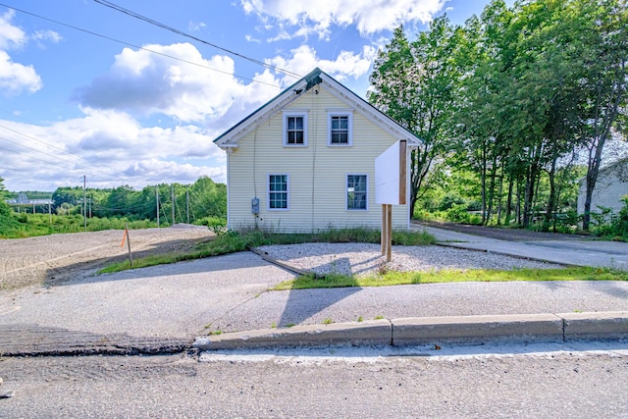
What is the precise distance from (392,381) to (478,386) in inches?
29.5

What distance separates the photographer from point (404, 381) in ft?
8.50

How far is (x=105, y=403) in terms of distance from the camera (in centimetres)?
234

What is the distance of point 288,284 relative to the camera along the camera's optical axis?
5.35 meters

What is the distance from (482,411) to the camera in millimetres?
2170

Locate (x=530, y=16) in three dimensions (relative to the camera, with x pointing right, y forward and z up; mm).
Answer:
(15023, 19234, 13422)

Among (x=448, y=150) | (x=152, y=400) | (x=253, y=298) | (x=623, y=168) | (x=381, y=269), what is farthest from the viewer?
(x=448, y=150)

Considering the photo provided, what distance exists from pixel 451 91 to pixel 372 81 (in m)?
7.52

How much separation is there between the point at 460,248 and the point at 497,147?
582 inches

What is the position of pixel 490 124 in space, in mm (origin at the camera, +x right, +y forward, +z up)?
(11812, 18578, 5725)

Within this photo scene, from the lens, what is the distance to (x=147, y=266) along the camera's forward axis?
778 centimetres

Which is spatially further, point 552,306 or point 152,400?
point 552,306

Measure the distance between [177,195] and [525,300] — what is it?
57055 mm

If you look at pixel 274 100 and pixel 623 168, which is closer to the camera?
pixel 274 100

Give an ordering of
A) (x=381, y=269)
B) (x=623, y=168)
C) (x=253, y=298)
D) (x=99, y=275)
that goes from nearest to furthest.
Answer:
(x=253, y=298) → (x=381, y=269) → (x=99, y=275) → (x=623, y=168)

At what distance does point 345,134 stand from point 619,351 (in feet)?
37.5

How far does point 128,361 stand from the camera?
2.97 m

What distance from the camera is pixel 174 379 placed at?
2656mm

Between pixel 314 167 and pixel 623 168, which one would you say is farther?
pixel 623 168

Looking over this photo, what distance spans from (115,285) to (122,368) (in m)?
3.86

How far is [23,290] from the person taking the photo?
6.14 metres

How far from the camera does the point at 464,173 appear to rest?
26391 millimetres

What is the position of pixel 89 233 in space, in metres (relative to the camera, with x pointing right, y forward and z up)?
(-17.58, 21.72, -1.85)
